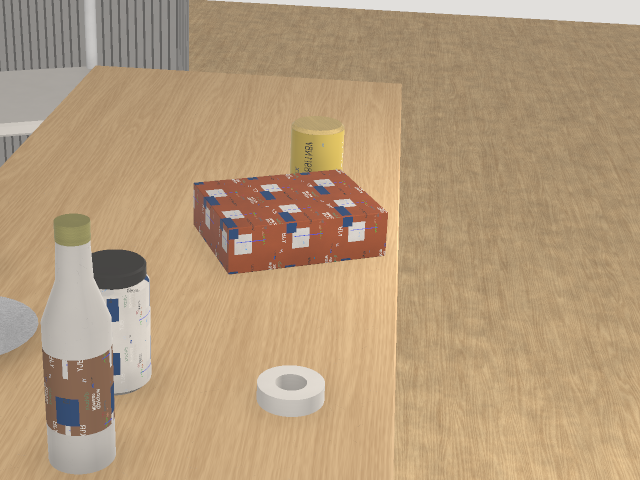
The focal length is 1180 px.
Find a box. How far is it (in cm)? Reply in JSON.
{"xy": [288, 220], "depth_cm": 144.1}
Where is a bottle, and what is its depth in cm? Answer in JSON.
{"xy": [77, 357], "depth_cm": 99.8}
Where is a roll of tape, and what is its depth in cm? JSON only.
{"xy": [299, 393], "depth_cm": 115.0}
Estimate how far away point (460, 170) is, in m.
3.731
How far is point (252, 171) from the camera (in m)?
1.767
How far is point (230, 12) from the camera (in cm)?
562.0
